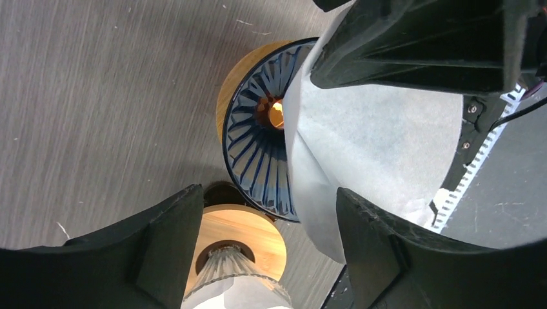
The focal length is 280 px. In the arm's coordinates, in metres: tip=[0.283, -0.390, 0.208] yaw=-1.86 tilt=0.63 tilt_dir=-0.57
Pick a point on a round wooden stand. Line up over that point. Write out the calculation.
Round wooden stand: at (236, 224)
Where the gripper would land: (266, 186)
Offset right in the image ≈ -0.012 m
Offset up in the image ≈ -0.072 m
Image right, in the arm's axes = (cos(yaw), sin(yaw)) = (cos(-1.86), sin(-1.86)) = (-0.285, -0.958)
Image up, in the arm's axes = (-sin(yaw), cos(yaw)) = (0.958, -0.285)
Move = offset right · image right + offset up · image up = -0.012 · (-0.285, -0.958) + (-0.072) · (0.958, -0.285) = (-0.066, 0.032) m
Goal = tip + move = (0.283, -0.390) + (-0.066, 0.032) = (0.217, -0.358) m
Distance to move = √((-0.066)² + 0.032²) = 0.073 m
Already lined up (within 0.02 m)? 0.073 ≥ 0.02, so no
